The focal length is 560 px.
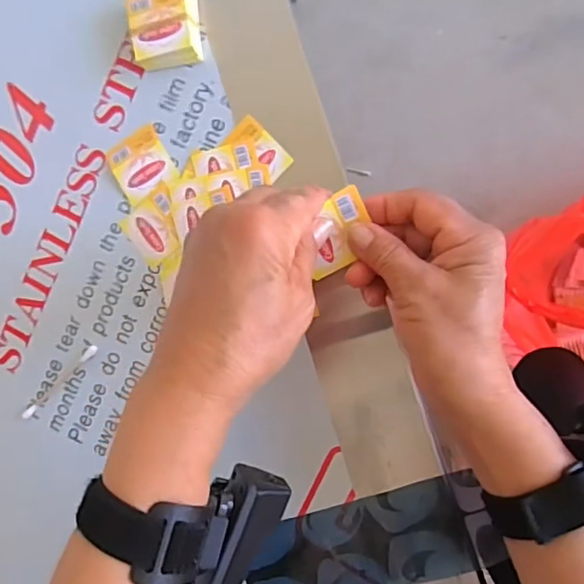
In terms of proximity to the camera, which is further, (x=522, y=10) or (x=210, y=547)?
(x=522, y=10)

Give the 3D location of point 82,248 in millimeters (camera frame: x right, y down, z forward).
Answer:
(-143, -28, 404)

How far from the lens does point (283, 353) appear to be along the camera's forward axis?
0.256 m

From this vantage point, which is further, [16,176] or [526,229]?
[526,229]

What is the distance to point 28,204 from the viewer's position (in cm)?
41.6

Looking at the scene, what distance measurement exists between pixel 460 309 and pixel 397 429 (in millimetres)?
110

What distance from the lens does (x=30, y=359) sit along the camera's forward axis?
16.05 inches

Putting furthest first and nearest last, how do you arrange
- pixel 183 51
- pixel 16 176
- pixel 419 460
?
1. pixel 16 176
2. pixel 183 51
3. pixel 419 460

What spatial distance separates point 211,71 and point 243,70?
0.071ft

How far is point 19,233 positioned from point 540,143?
654 millimetres

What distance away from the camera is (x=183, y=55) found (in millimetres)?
381

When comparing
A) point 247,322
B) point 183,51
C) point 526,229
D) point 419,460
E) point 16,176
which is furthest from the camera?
point 526,229

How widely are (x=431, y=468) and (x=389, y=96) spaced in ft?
2.013

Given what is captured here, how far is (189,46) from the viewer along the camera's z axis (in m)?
0.378

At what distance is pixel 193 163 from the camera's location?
38.6 centimetres

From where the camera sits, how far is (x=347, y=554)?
0.342 m

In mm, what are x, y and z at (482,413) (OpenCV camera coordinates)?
(92, 59, 262)

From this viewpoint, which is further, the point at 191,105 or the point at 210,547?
the point at 191,105

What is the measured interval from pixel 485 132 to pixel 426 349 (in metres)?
0.607

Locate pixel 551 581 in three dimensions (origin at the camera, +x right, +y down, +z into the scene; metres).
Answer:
(0.123, 0.138, 0.247)

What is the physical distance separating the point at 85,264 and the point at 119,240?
1.19 inches

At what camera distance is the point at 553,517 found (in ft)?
0.796

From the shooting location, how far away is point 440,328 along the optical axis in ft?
0.872
